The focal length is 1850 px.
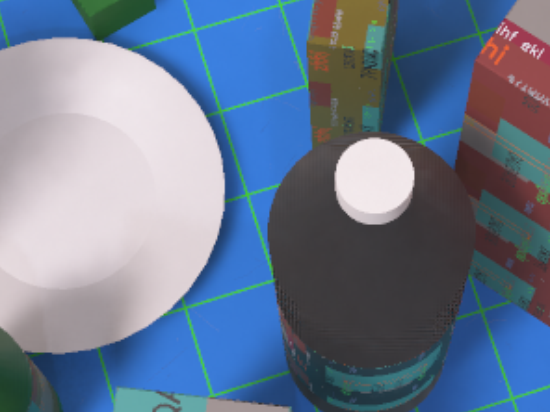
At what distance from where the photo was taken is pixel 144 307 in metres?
0.996

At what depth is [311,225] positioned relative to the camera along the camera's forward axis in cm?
74.6

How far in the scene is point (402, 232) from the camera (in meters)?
0.729

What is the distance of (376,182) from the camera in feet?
2.308

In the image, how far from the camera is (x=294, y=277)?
0.766 metres

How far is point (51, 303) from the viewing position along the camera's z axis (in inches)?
39.65
